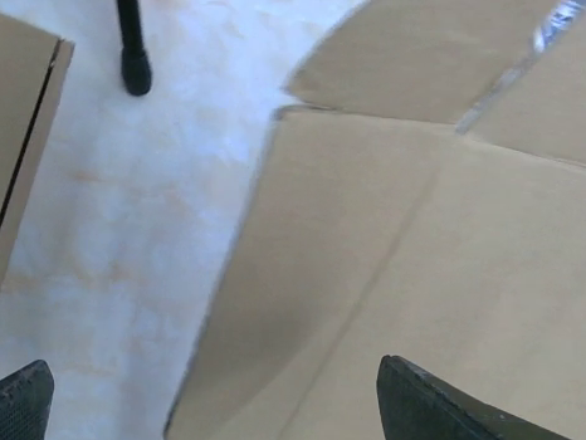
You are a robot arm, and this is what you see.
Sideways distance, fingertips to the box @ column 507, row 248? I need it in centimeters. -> Right 9.5cm.
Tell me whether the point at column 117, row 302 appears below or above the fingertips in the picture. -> Above.
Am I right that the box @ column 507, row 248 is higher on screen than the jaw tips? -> Yes.
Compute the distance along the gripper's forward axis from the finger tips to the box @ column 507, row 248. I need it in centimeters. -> 4.5cm.
